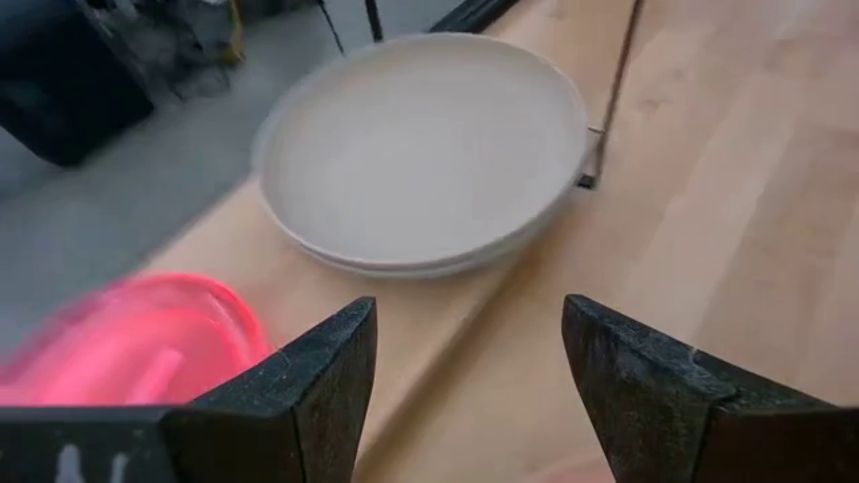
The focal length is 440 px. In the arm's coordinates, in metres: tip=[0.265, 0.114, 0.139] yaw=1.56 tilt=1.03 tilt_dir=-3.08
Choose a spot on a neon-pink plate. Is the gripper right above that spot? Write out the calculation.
Neon-pink plate: pixel (128, 341)
Where the gripper would land: (488, 459)
Offset right in the image ≈ -0.189 m
Offset up in the image ≈ 0.052 m
Image right, in the arm's axes = (cos(yaw), sin(yaw)) = (cos(1.56), sin(1.56)) = (0.011, 1.000)
Image up, in the arm's axes = (-sin(yaw), cos(yaw)) = (-1.000, 0.011)
Move = offset right × image right + offset up × image up = -0.189 × (0.011, 1.000) + 0.052 × (-1.000, 0.011) = (-0.054, -0.188) m
Target = tip + move = (0.265, 0.114) + (-0.054, -0.188) = (0.211, -0.074) m
Distance to move = √((-0.054)² + (-0.188)²) = 0.196 m
Lined up (within 0.02 m)? 0.196 ≥ 0.02, so no
